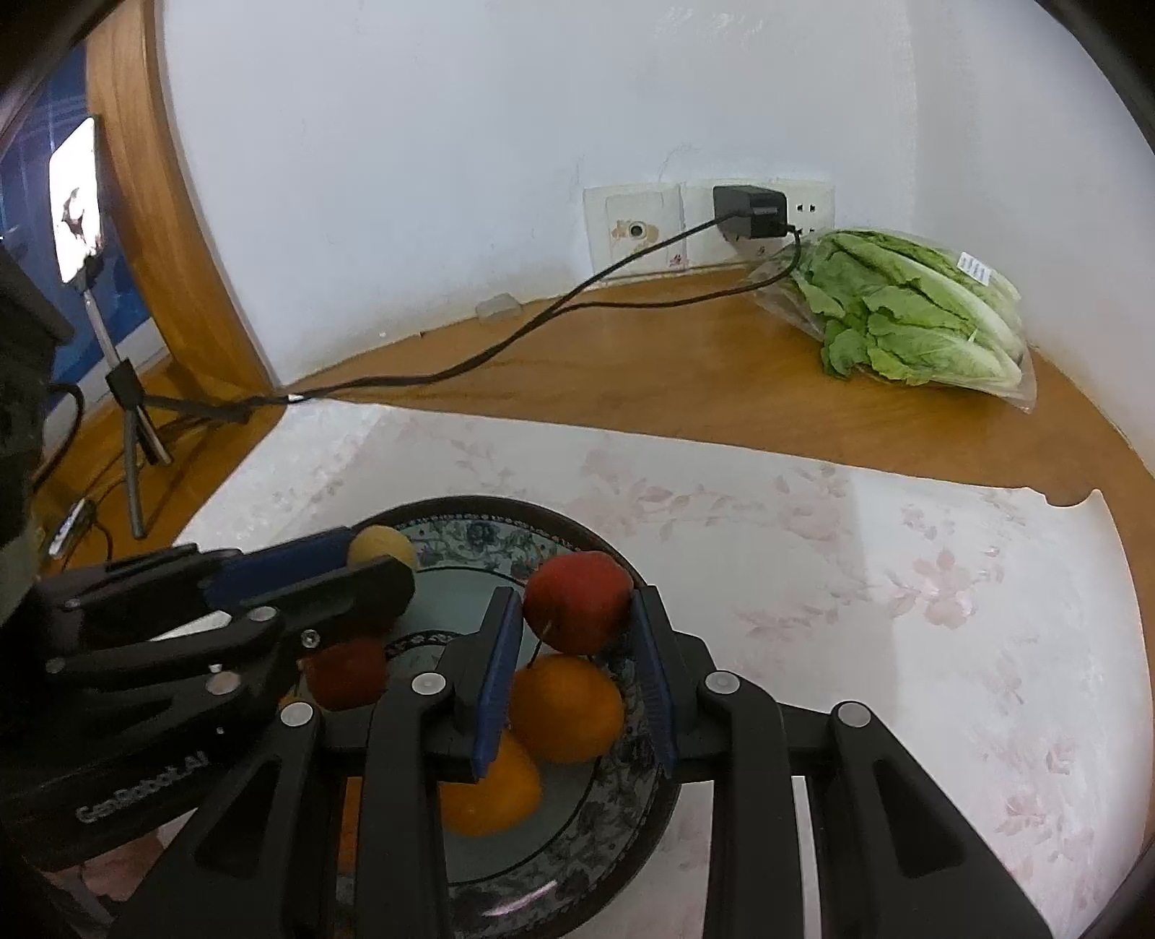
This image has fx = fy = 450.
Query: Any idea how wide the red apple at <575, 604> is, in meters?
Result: 0.030
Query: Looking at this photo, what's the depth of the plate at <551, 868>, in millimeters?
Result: 91
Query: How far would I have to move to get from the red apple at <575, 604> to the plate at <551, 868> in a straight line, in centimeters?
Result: 8.0
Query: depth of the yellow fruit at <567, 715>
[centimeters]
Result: 10.4
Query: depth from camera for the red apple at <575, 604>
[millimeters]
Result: 114
